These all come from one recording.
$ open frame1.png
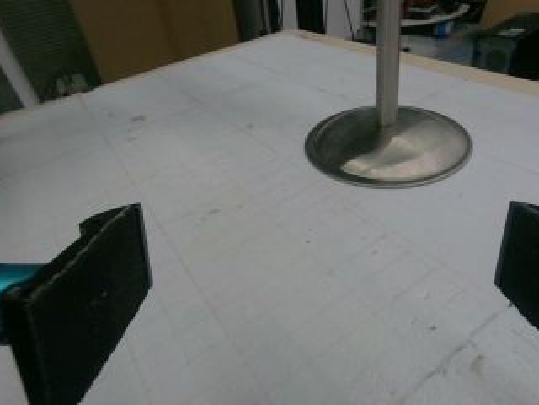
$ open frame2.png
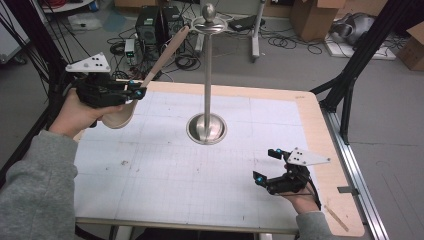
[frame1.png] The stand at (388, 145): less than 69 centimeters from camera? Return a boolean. True
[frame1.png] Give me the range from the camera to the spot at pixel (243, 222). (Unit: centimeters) 26.9 centimeters
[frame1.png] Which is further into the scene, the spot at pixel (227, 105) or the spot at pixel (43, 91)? The spot at pixel (43, 91)
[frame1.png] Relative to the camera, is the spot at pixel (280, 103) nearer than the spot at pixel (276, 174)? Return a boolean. False
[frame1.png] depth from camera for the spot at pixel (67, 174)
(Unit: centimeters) 37.1 centimeters
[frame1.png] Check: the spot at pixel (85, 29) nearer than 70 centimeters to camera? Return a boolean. False
